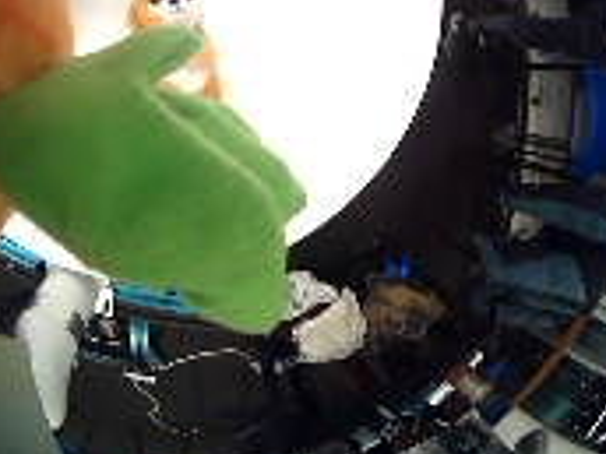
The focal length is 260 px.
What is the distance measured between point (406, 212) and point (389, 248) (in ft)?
0.76

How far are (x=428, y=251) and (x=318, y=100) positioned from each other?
5.515ft

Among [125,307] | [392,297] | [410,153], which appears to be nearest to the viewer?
[125,307]

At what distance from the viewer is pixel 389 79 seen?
37.0 cm

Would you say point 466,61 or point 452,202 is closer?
point 466,61

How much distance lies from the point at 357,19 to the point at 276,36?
137 millimetres

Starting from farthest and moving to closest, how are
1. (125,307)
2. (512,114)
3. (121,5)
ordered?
(512,114) → (125,307) → (121,5)

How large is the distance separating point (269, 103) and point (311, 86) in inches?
2.71

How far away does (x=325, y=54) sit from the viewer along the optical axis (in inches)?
12.65

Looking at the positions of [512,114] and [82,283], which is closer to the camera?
[82,283]

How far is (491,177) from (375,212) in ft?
3.30

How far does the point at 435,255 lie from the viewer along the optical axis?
183.1 centimetres

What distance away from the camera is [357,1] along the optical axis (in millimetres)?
291

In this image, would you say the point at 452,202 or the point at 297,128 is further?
the point at 452,202

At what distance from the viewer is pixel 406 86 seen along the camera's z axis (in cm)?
38.6

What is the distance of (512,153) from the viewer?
1556 mm

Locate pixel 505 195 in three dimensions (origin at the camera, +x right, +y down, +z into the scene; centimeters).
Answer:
(98.3, -5.7, 113.2)

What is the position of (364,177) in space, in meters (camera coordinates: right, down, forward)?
(0.105, -0.078, 0.442)

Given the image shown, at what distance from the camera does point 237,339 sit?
5.099 ft

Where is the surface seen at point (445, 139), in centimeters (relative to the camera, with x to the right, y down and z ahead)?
(86.0, -45.2, 140.9)

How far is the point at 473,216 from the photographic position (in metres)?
1.84

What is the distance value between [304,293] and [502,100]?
182.0 centimetres

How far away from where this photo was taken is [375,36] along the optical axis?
1.075 ft
